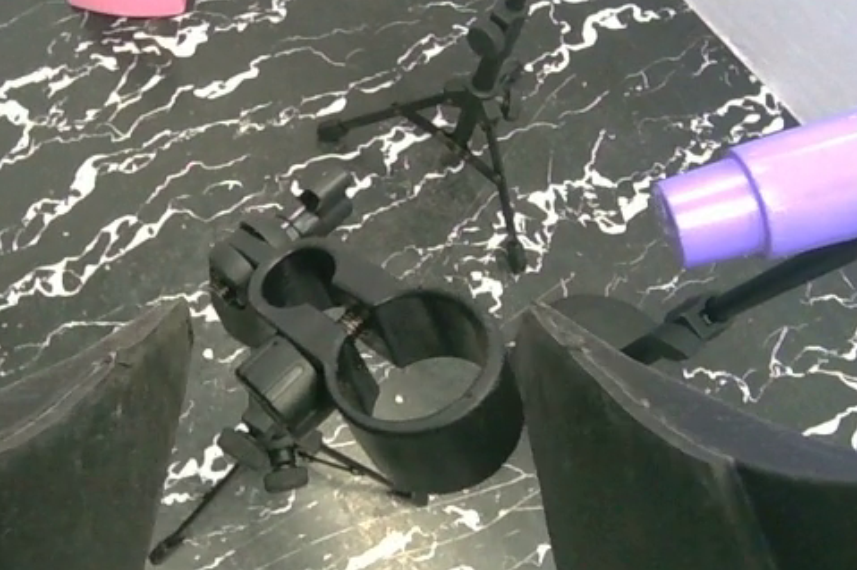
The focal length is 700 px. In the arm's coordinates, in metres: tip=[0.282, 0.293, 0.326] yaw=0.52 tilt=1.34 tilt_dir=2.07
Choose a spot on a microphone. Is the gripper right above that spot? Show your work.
Microphone: at (836, 179)
Where the gripper would land: (351, 320)
Gap right in the picture ≈ 0.118 m
Gap up in the picture ≈ 0.036 m
Picture right, in the arm's axes = (cos(yaw), sin(yaw)) = (cos(0.52), sin(0.52)) = (0.868, 0.497)
Picture up, in the arm's axes = (-sin(yaw), cos(yaw)) = (-0.497, 0.868)
Move = gap right · picture right + gap up · picture up = 0.118 · (0.868, 0.497) + 0.036 · (-0.497, 0.868) = (0.085, 0.090) m
Target = tip + move = (0.282, 0.293) + (0.085, 0.090) = (0.367, 0.383) m
Length of the move = √(0.085² + 0.090²) = 0.124 m
Lined up (within 0.02 m)? 0.124 ≥ 0.02, so no
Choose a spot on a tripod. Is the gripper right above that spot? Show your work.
Tripod: at (483, 99)
Where the gripper would land: (351, 320)
Gap right in the picture ≈ 0.101 m
Gap up in the picture ≈ 0.231 m
Picture right, in the arm's axes = (cos(yaw), sin(yaw)) = (cos(0.52), sin(0.52)) = (0.868, 0.497)
Picture up, in the arm's axes = (-sin(yaw), cos(yaw)) = (-0.497, 0.868)
Move = gap right · picture right + gap up · picture up = 0.101 · (0.868, 0.497) + 0.231 · (-0.497, 0.868) = (-0.027, 0.251) m
Target = tip + move = (0.282, 0.293) + (-0.027, 0.251) = (0.255, 0.544) m
Length of the move = √((-0.027)² + 0.251²) = 0.252 m
Lined up (within 0.02 m)? 0.252 ≥ 0.02, so no
